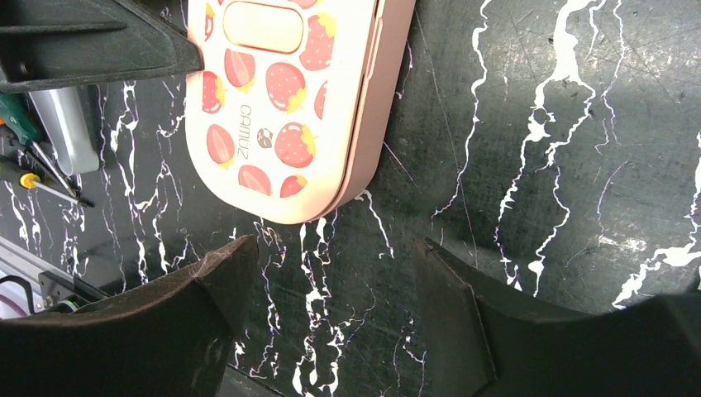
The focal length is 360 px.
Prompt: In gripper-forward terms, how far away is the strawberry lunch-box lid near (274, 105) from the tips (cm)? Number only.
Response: 6.5

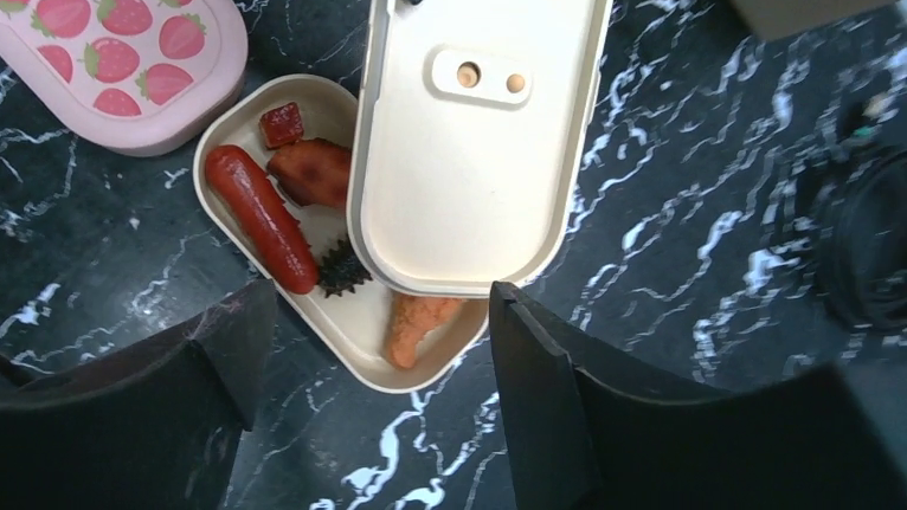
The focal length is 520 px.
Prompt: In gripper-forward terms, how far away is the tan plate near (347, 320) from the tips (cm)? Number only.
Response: 8.3

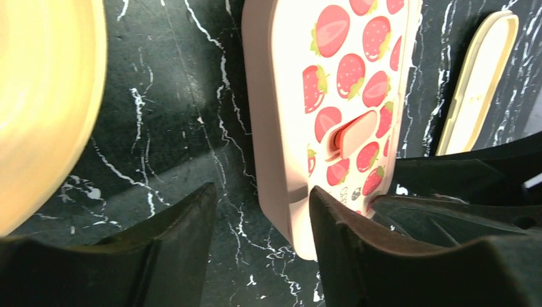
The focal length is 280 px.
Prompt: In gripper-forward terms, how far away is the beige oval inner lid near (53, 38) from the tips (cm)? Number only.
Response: 1.9

